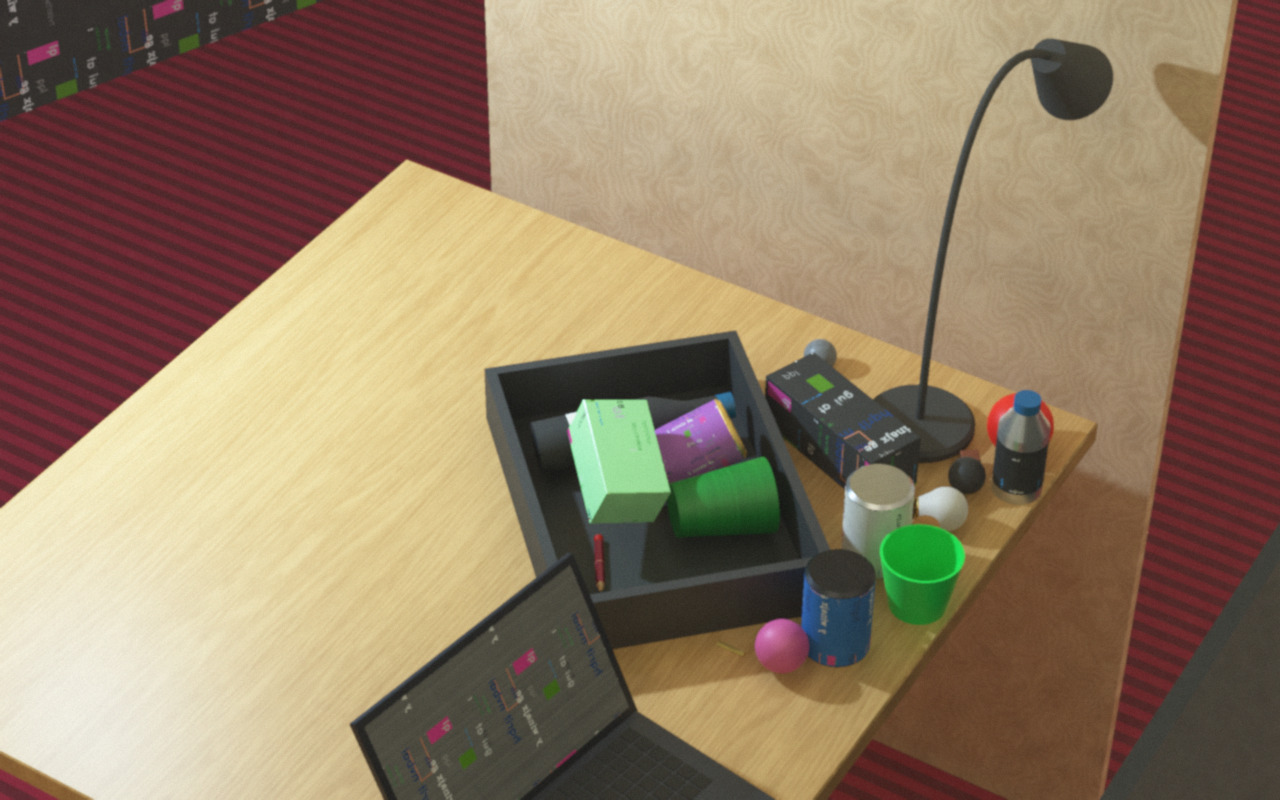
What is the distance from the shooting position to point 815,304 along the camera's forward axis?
12.191ft

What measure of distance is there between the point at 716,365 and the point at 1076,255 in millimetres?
479

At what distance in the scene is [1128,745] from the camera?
13.624ft

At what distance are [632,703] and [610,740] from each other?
0.050 m

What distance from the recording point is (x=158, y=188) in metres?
5.184

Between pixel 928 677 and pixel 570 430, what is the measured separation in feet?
3.552

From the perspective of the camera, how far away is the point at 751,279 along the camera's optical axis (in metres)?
3.754

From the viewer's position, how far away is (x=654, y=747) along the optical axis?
2.878 m

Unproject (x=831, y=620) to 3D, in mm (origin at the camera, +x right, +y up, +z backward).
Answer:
(199, -229, -2933)

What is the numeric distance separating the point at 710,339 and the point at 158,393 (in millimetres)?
652

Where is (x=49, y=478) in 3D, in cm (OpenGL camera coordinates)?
(-67.1, -8.9, -320.1)

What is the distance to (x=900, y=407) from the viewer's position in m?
3.275

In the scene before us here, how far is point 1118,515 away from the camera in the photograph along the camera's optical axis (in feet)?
11.934

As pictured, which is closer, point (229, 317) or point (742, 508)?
point (742, 508)

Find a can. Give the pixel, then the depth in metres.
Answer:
(838, 607), 2.919 metres

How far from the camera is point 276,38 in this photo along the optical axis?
5.563 metres

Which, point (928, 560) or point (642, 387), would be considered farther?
point (642, 387)

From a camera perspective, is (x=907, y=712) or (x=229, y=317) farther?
(x=907, y=712)
